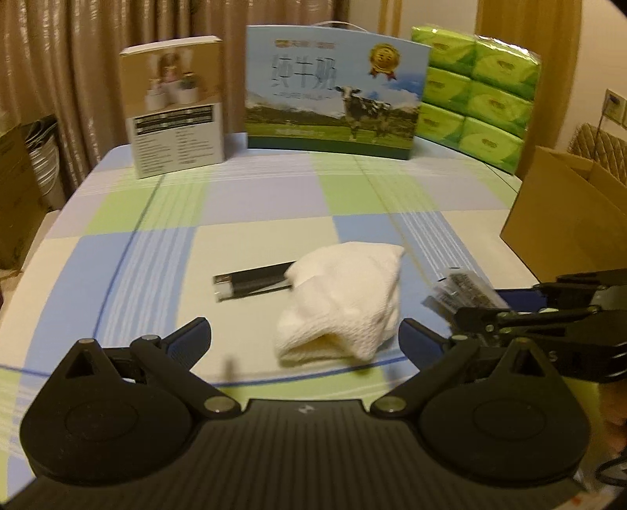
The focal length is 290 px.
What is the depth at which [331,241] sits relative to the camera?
29.2 cm

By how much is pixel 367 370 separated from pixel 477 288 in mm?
111

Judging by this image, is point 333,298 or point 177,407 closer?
point 177,407

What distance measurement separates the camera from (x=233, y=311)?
0.723 feet

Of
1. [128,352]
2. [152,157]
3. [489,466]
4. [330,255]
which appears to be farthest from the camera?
[152,157]

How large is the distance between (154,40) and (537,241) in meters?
1.38

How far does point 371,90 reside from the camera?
0.39 metres

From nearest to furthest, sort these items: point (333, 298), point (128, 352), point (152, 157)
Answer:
point (128, 352) → point (333, 298) → point (152, 157)

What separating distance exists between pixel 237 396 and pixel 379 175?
13.90 inches

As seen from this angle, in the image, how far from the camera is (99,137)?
1.06m

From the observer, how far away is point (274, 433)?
2.01 inches

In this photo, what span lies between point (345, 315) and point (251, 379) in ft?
0.26

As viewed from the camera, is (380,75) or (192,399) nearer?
(192,399)

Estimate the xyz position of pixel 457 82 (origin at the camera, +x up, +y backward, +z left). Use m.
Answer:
(0.328, -0.451, -0.298)

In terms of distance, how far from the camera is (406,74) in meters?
0.37

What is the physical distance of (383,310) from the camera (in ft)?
0.57

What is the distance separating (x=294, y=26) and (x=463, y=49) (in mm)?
328

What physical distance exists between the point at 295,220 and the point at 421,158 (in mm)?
304

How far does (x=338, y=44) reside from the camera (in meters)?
0.34

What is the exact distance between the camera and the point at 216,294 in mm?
226

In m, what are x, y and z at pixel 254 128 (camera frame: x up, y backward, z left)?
(0.190, -0.431, 0.081)

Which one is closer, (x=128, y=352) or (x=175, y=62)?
(x=128, y=352)

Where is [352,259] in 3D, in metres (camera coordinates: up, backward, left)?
(-0.007, -0.199, -0.032)
